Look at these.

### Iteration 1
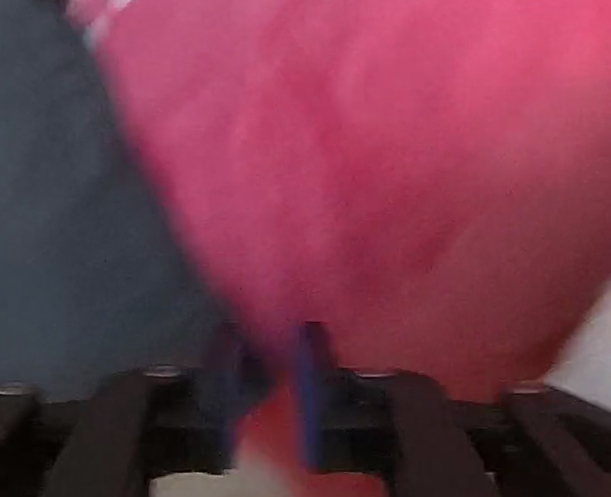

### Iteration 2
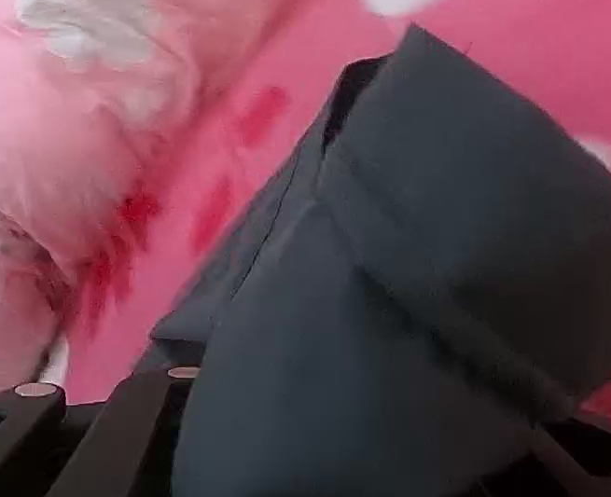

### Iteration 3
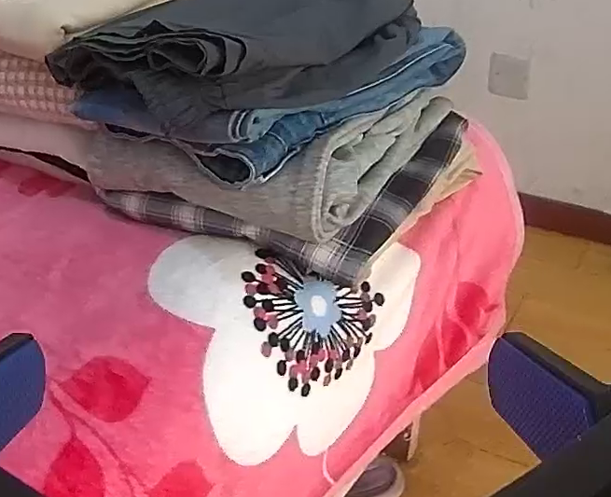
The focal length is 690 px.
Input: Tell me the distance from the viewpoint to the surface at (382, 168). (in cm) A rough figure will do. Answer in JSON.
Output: {"estimate_cm": 51}
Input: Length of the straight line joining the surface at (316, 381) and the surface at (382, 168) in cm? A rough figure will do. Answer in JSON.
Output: {"estimate_cm": 16}
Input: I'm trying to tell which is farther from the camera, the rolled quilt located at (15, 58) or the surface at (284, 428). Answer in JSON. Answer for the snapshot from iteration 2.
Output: {"estimate": "rolled quilt located at (15, 58)"}
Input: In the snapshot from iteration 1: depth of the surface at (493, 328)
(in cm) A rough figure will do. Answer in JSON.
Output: {"estimate_cm": 14}
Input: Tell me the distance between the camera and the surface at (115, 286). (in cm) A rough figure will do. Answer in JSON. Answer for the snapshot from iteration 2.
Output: {"estimate_cm": 51}
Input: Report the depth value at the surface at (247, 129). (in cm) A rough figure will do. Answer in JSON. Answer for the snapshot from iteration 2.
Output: {"estimate_cm": 43}
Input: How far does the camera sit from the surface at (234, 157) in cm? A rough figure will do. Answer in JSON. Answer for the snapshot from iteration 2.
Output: {"estimate_cm": 43}
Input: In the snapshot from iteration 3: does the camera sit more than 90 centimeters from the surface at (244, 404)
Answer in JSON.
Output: {"estimate": false}
